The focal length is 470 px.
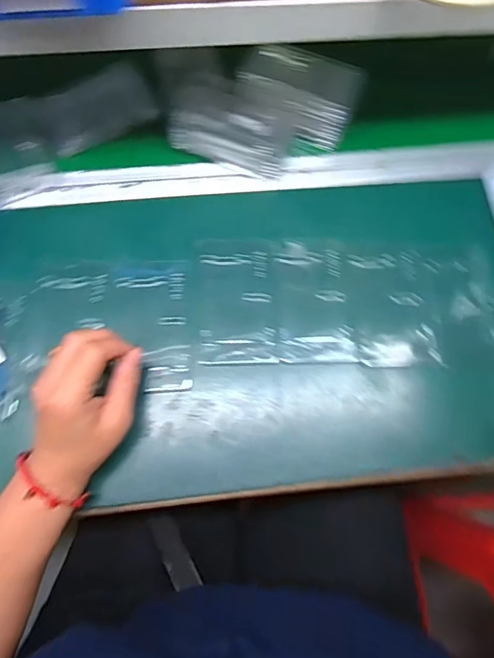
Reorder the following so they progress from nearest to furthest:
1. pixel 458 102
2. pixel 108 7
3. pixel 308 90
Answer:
pixel 108 7, pixel 308 90, pixel 458 102

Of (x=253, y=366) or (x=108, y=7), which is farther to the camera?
(x=253, y=366)

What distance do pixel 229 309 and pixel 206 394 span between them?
82 millimetres

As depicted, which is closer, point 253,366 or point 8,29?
point 8,29

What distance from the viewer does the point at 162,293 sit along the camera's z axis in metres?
0.472

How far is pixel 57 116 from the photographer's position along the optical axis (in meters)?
0.518

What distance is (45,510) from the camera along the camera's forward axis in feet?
1.280

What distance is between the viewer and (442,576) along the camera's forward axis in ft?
3.364

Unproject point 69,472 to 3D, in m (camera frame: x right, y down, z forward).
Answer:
(-0.137, 0.105, 0.389)

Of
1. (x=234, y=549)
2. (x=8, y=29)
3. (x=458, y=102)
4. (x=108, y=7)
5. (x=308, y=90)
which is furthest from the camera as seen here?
(x=458, y=102)

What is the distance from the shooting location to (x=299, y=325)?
0.475 metres

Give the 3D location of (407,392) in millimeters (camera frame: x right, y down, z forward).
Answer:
(150, 54, 472)

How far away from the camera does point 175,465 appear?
1.472 feet

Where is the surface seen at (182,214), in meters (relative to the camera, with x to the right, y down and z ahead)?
(-0.071, -0.127, 0.503)

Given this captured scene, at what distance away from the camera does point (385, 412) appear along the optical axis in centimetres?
46.9

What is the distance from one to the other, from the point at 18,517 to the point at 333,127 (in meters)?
0.462

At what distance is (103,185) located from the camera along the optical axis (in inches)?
20.12

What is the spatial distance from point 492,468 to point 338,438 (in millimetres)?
128

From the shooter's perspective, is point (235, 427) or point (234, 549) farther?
point (234, 549)

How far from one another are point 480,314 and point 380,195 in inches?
6.51

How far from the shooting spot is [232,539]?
2.005 ft

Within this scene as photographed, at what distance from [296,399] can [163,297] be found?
0.523 ft

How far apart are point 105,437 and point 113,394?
0.105ft
